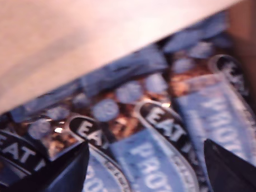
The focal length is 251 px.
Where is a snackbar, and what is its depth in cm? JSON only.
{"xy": [157, 174], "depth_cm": 13.4}
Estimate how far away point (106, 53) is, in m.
0.070
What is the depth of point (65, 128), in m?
0.144
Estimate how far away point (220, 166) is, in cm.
11.0
